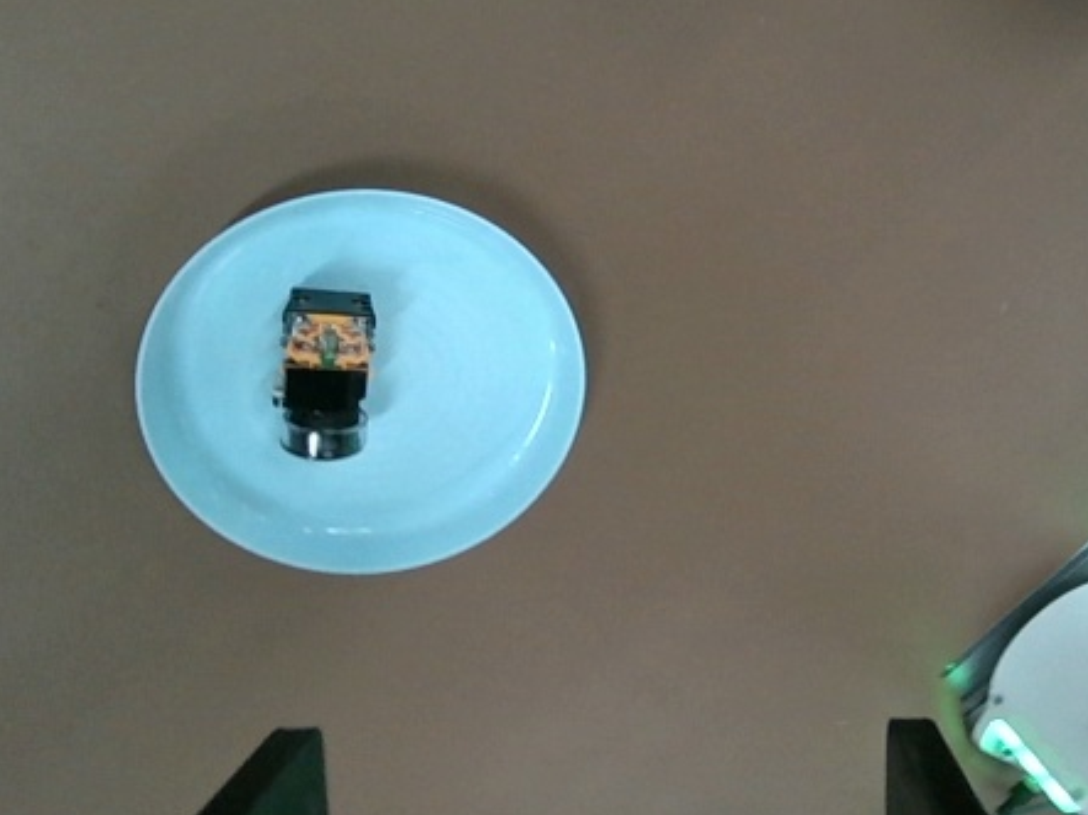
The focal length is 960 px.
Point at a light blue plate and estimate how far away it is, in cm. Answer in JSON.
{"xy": [477, 384], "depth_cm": 43.9}
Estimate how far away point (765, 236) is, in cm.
45.6
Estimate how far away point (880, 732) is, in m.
0.656
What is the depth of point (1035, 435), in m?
0.575
